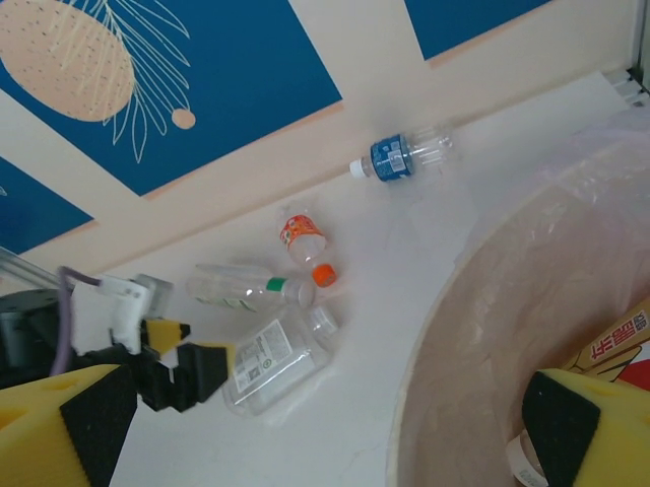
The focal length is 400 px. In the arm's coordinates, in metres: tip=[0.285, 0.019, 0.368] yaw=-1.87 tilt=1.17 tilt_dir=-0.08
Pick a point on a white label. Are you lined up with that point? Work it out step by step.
White label: pixel (273, 355)
Going straight down, the gripper lands: below the picture
Offset right in the picture ≈ -0.232 m
Offset up in the picture ≈ 0.159 m
Picture right, in the arm's axes = (cos(yaw), sin(yaw)) = (cos(-1.87), sin(-1.87)) = (-0.295, -0.956)
Picture up, in the arm's axes = (-sin(yaw), cos(yaw)) = (0.956, -0.295)
Move = offset right × picture right + offset up × picture up = -0.232 × (-0.295, -0.956) + 0.159 × (0.956, -0.295) = (0.220, 0.175) m
Goal = tip + move = (0.285, 0.019) + (0.220, 0.175) = (0.505, 0.194) m
Length of the move = √(0.220² + 0.175²) = 0.281 m
Lined up (within 0.02 m)? 0.281 ≥ 0.02, so no
